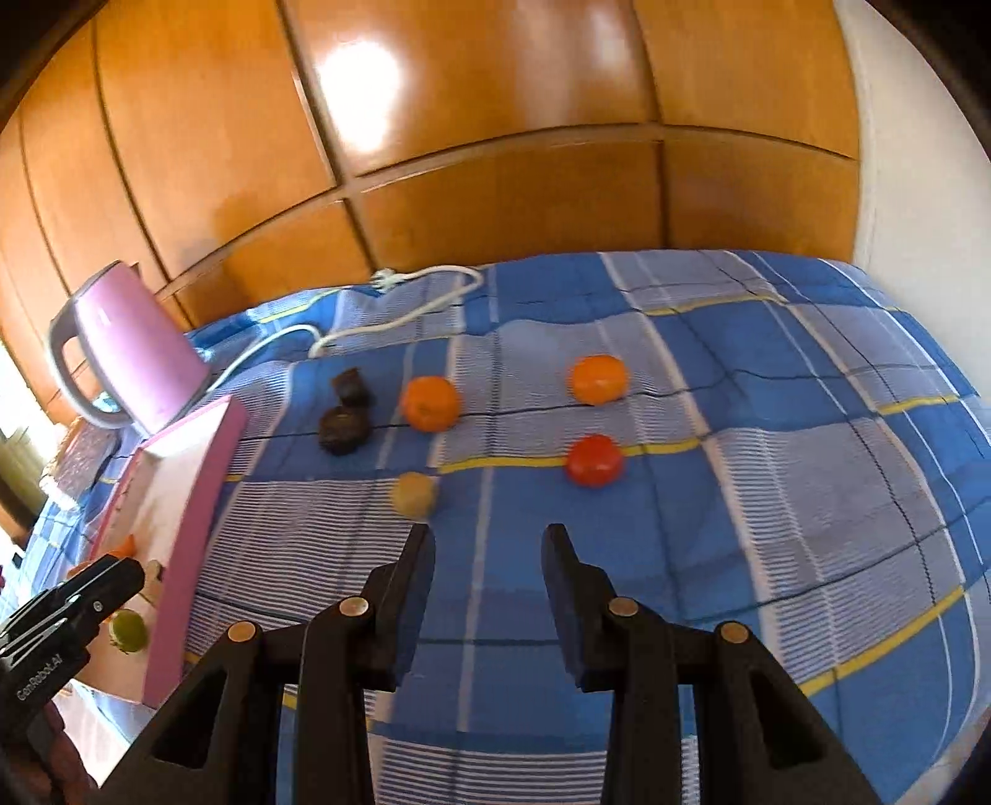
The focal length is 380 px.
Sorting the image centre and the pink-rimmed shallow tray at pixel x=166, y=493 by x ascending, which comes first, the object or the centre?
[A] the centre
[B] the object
B
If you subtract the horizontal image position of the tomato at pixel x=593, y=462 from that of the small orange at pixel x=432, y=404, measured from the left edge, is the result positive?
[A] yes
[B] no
B
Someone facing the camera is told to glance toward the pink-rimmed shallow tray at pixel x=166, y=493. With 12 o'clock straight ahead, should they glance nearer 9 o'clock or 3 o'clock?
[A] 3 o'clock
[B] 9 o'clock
A
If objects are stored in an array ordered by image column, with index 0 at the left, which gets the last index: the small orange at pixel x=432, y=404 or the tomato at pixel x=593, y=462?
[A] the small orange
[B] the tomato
B
